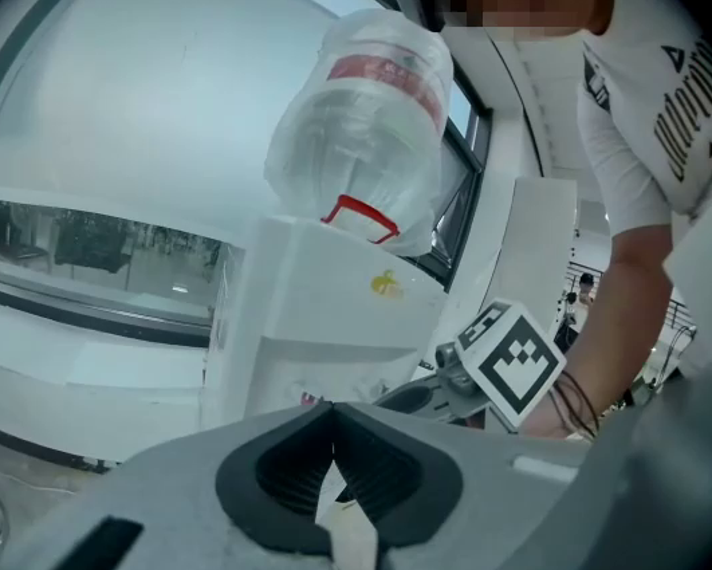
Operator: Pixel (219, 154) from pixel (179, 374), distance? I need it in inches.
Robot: Around 28.9 in
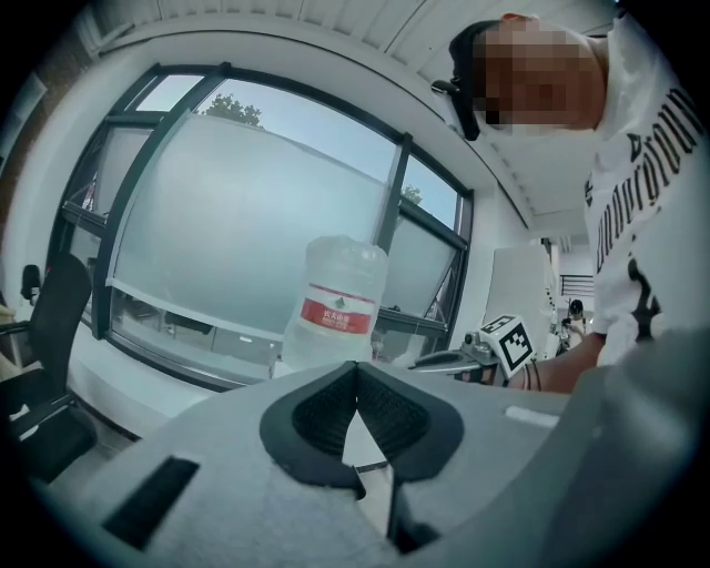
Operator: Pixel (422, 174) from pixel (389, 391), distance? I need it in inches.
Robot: Around 69.8 in
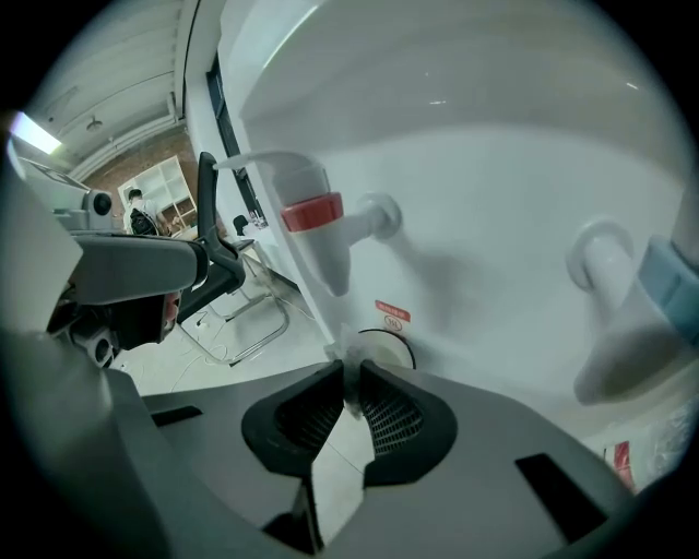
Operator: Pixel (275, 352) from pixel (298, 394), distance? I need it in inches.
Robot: Around 36.9 in
